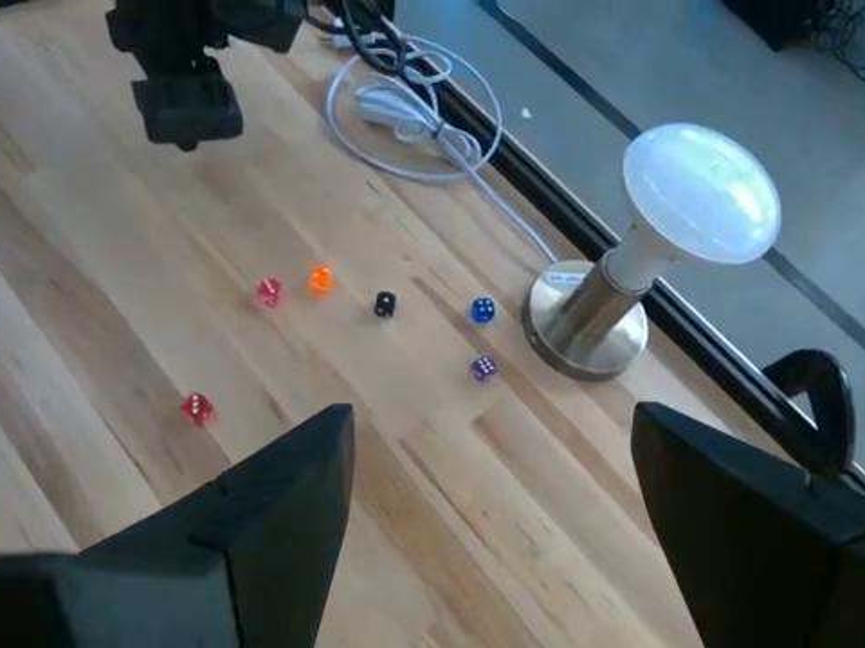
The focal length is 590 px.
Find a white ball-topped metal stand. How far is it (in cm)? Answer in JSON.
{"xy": [698, 182], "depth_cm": 32.0}
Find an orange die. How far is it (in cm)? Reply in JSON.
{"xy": [321, 272], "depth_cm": 42.7}
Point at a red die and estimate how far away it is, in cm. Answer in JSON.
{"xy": [197, 407], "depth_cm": 36.4}
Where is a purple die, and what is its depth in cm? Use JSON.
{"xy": [482, 366], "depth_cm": 42.1}
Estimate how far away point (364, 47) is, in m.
0.538
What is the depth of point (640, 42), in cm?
220.8
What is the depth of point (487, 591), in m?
0.356
